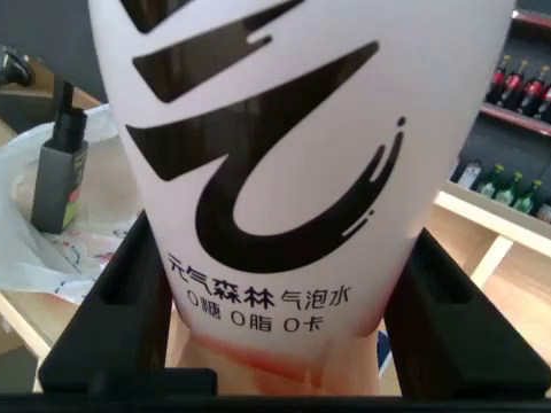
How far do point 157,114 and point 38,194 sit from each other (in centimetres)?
41.7

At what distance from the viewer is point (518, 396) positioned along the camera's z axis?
6.8cm

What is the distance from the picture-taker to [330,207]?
0.205 ft

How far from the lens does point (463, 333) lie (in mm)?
77

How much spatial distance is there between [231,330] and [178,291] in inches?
0.60

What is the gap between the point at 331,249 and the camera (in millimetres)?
69

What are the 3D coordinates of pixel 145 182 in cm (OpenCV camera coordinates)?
(-2.5, -0.4, 6.9)

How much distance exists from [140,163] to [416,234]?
57 millimetres

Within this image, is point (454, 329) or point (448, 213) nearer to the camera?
point (454, 329)

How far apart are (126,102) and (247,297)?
0.04m

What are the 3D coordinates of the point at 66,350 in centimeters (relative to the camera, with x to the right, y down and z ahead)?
(-3.9, 2.7, 6.6)

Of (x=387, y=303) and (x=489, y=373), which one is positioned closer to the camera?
(x=489, y=373)

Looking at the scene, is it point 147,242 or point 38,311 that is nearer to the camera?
point 147,242

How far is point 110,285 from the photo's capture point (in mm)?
82

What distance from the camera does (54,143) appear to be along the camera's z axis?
0.39 m

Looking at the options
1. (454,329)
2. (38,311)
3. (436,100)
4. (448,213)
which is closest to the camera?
(436,100)

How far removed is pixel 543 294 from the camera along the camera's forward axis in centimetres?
57.8

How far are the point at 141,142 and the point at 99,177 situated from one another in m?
0.50

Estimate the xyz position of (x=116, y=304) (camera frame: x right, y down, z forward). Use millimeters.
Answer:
(-35, 22, 81)

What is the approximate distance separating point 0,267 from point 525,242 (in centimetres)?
54.0

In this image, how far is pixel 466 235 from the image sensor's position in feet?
1.83

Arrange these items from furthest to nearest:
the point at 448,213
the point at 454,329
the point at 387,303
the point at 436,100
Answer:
the point at 448,213 > the point at 387,303 > the point at 454,329 > the point at 436,100

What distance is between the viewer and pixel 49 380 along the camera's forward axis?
0.200ft
